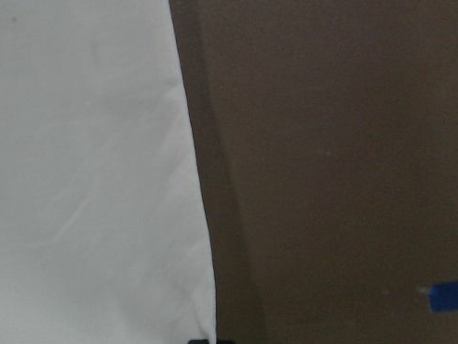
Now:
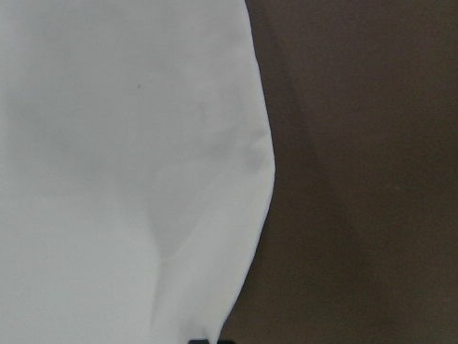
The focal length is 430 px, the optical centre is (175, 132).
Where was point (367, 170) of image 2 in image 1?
[294, 134]
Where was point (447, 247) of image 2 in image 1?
[385, 229]
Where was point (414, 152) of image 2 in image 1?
[350, 113]
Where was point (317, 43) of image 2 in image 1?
out of view
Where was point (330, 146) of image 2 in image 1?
[250, 105]
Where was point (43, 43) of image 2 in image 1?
out of view
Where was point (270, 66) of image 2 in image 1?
[181, 4]
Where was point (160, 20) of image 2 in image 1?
out of view
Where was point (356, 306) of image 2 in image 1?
[277, 301]
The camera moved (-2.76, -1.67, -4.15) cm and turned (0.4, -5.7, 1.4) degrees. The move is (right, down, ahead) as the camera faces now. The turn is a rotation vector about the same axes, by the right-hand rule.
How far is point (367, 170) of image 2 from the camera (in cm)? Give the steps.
Same point in image 1: (294, 134)
Lens distortion: small
Corrected for the turn = (294, 134) rotated by (-0.4, 5.7, -1.4) degrees = (342, 134)
Disparity in y = 134 - 170 = -36 px
Pixels from centre = 134 - 132 = 2 px
Depth = (focal length · move down - pixels from centre · move ahead) / disparity = (430 · (-1.67) - 2 · (-4.15)) / (-36) = (-718.1 - (-8.3)) / (-36) = -709.8 / (-36) = 19.7 cm
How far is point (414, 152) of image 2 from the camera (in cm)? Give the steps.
Same point in image 1: (350, 113)
Lens distortion: small
Corrected for the turn = (350, 113) rotated by (-0.4, 5.7, -1.4) degrees = (402, 110)
Disparity in y = 110 - 152 = -42 px
Pixels from centre = 110 - 132 = -22 px
Depth = (focal length · move down - pixels from centre · move ahead) / disparity = (430 · (-1.67) - (-22) · (-4.15)) / (-42) = (-718.1 - 91.3) / (-42) = -809.4 / (-42) = 19.3 cm
